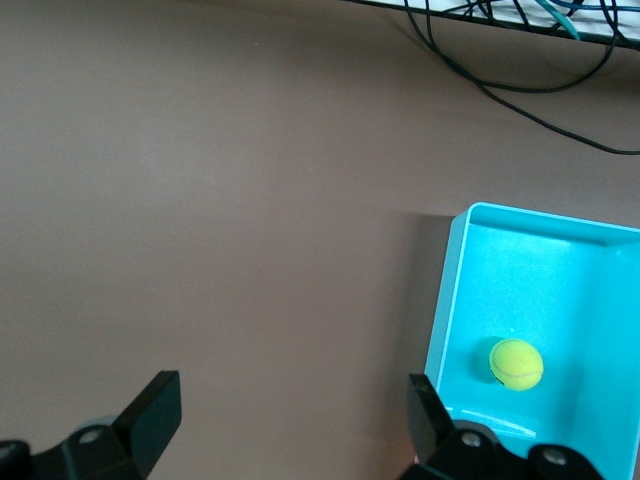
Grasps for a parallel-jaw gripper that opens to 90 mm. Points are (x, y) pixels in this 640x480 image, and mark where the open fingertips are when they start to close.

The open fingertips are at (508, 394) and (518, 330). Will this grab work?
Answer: Yes

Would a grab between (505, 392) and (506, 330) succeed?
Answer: Yes

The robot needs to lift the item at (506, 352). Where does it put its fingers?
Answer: [[494, 387], [530, 335]]

